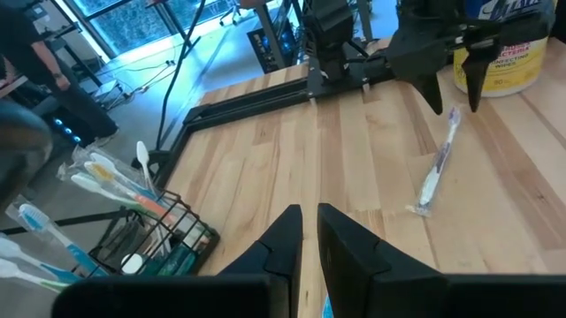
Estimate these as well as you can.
**Question:** If the blue toothbrush located at (x=38, y=221) were nudged slightly to the right from the camera's view, would the blue toothbrush located at (x=38, y=221) and the plastic-wrapped toothbrush located at (x=421, y=208) end up closer together or further apart?
(1) further apart
(2) closer together
**Answer:** 2

**Question:** Suppose a robot labels objects in order along a horizontal pass, and the plastic-wrapped toothbrush located at (x=421, y=208) gets an earlier label than the blue toothbrush located at (x=38, y=221). Did it start at the left or right?
(1) left
(2) right
**Answer:** 2

